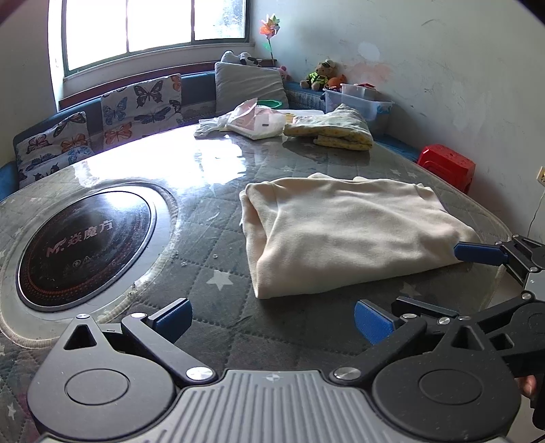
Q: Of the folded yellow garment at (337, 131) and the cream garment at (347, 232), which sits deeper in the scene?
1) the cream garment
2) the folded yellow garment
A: 2
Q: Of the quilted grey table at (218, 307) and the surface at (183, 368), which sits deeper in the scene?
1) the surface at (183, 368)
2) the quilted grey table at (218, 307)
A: 2
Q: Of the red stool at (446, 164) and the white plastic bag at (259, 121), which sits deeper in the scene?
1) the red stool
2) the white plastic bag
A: 1
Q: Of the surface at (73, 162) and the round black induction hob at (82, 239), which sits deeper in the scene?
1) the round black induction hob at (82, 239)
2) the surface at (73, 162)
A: 2
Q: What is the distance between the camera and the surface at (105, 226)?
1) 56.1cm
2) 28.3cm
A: 2
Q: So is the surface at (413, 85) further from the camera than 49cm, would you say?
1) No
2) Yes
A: 2
